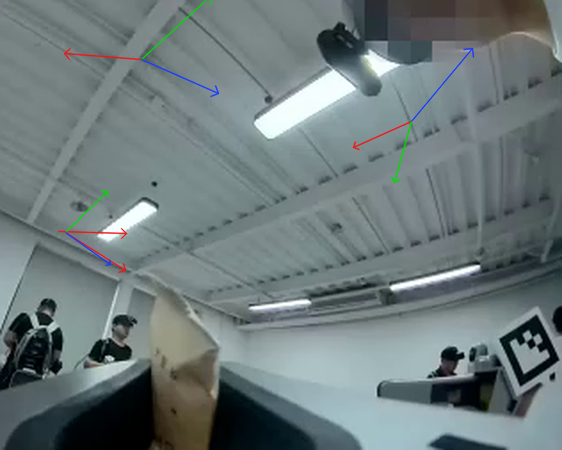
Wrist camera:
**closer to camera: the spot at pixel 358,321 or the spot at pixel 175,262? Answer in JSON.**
{"result": "spot at pixel 175,262"}

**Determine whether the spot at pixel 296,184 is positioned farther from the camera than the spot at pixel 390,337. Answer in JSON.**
{"result": false}

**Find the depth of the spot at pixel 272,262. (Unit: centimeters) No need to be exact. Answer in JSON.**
{"result_cm": 396}

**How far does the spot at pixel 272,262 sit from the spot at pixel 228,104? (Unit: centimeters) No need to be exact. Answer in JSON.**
{"result_cm": 257}

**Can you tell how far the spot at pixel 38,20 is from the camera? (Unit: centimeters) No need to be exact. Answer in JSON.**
{"result_cm": 99}

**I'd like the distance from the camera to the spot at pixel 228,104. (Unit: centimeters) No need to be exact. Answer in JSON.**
{"result_cm": 182}

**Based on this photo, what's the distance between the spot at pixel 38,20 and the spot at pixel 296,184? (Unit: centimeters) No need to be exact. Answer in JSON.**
{"result_cm": 243}

